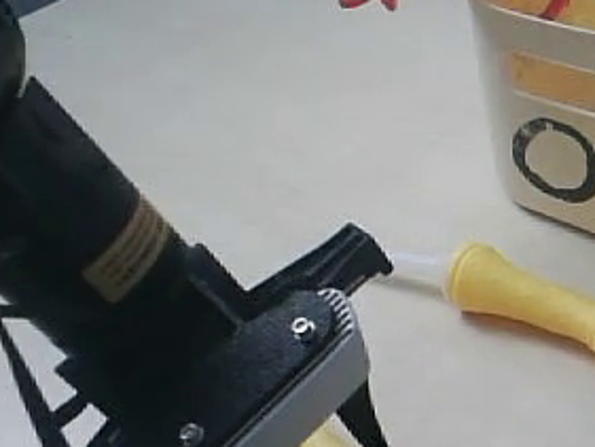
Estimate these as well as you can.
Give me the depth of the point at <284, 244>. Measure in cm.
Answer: Somewhere near 68.0 cm.
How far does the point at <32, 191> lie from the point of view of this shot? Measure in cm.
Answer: Maybe 32.6 cm.
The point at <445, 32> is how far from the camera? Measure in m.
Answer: It's about 0.882 m away.
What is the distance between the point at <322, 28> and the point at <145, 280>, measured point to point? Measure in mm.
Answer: Somewhere around 618 mm.
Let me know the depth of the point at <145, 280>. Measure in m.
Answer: It's about 0.348 m away.
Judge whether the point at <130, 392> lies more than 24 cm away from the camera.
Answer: Yes
